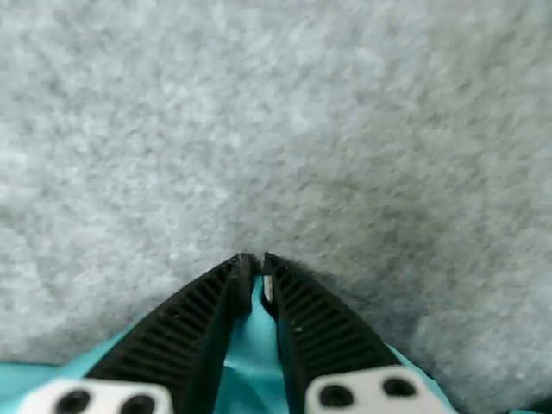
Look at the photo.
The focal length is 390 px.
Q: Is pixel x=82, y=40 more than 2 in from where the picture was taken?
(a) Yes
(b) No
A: (a) Yes
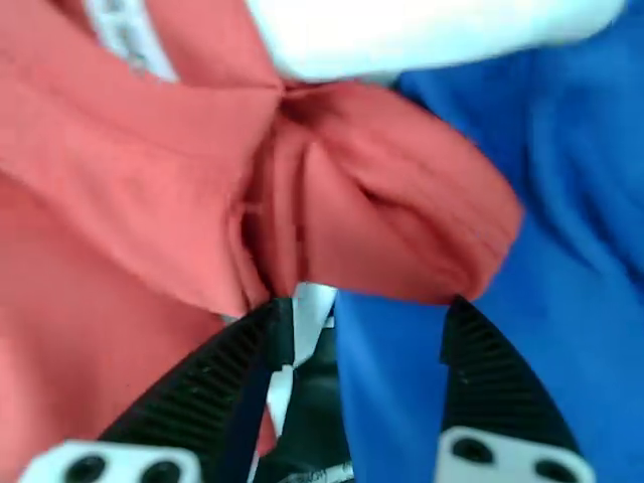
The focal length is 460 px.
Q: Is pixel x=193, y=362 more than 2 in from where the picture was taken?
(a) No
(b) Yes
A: (b) Yes
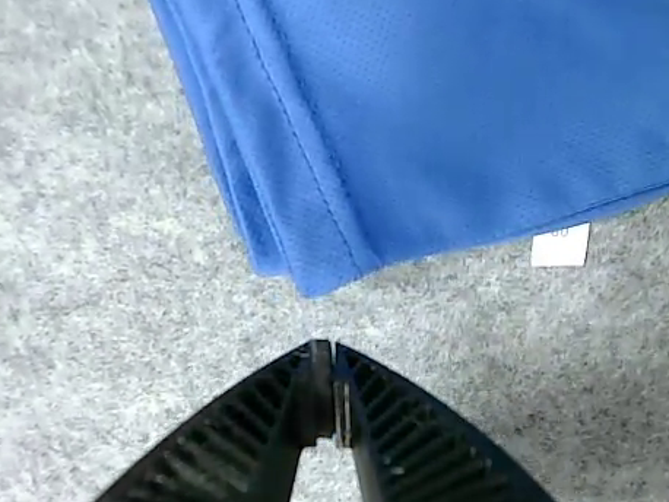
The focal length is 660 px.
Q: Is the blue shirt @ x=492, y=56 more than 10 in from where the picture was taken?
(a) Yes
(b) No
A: (b) No
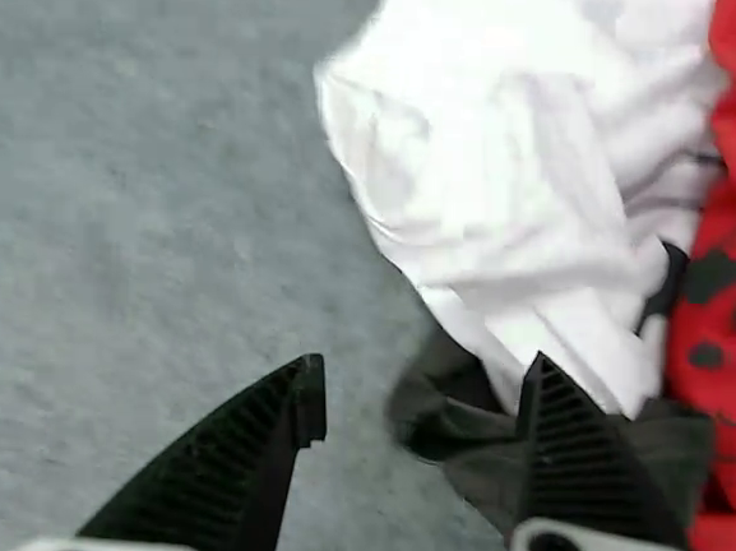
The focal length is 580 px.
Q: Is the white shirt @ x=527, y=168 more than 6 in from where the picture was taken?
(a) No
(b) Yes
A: (b) Yes
